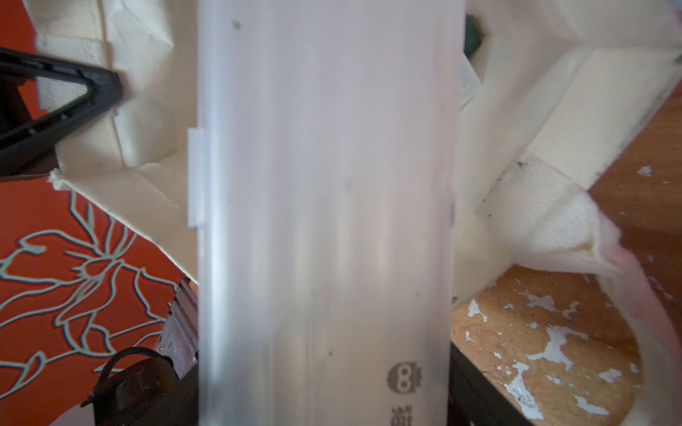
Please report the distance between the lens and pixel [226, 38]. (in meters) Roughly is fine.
0.06m

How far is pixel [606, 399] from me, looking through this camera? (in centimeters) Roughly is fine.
14cm

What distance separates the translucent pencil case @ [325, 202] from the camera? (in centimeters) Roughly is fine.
7cm

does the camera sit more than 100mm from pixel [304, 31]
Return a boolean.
false

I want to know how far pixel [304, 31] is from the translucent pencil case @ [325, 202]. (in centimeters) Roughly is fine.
4cm

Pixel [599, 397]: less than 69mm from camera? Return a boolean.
false

